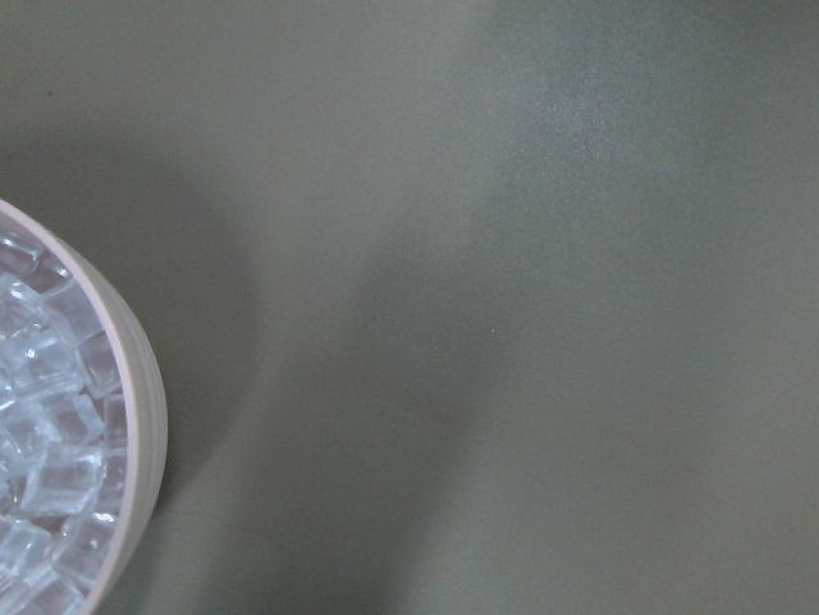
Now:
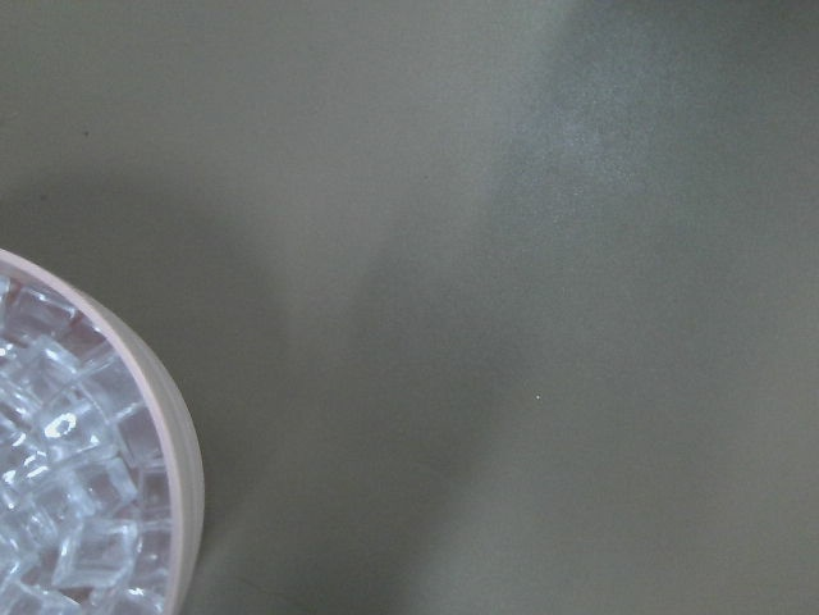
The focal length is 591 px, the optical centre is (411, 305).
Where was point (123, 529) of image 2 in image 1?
[90, 458]
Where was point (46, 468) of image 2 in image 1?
[13, 401]
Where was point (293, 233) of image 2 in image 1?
[254, 181]
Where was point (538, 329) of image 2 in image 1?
[493, 266]
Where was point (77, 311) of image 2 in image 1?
[43, 250]
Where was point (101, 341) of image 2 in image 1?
[64, 278]
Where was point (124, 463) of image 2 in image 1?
[89, 394]
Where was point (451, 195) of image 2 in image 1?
[406, 139]
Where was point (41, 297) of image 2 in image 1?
[7, 242]
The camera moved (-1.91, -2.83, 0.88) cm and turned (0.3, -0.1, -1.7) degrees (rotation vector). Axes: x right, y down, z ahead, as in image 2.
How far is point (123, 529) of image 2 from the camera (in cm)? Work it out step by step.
In image 1: (90, 458)
Lens distortion: small
Corrected for the turn = (90, 458) rotated by (-0.3, 0.1, 1.7) degrees = (86, 452)
Disparity in y = 452 - 529 = -77 px
Pixels from centre = 452 - 305 = 147 px
Depth = (focal length * move down - pixels from centre * move ahead) / disparity = (591 * (-2.83) - 147 * 0.88) / (-77) = (-1672.53 - 129.36) / (-77) = -1801.89 / (-77) = 23.4 cm
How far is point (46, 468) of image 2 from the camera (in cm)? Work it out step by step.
In image 1: (13, 401)
Lens distortion: small
Corrected for the turn = (13, 401) rotated by (-0.3, 0.1, 1.7) degrees = (11, 392)
Disparity in y = 392 - 468 = -76 px
Pixels from centre = 392 - 305 = 87 px
Depth = (focal length * move down - pixels from centre * move ahead) / disparity = (591 * (-2.83) - 87 * 0.88) / (-76) = (-1672.53 - 76.56) / (-76) = -1749.09 / (-76) = 23.0 cm
